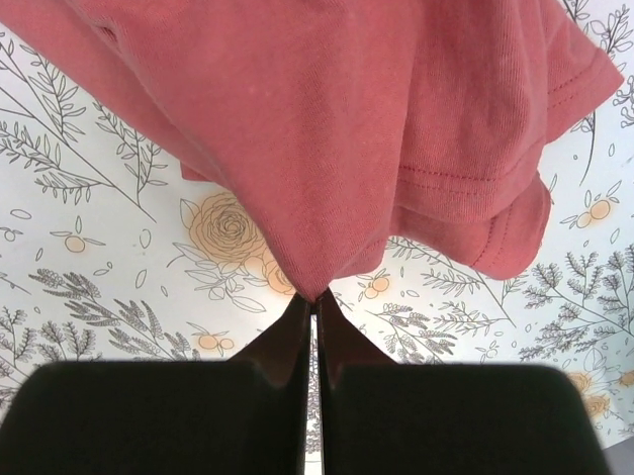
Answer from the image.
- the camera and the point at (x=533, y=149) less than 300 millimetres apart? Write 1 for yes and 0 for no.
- 1
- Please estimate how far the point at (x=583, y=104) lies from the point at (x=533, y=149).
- Close to 38 millimetres.
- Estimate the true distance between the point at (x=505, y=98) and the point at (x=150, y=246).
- About 167 millimetres apart.
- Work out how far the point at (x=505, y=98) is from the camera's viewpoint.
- Close to 121 millimetres.
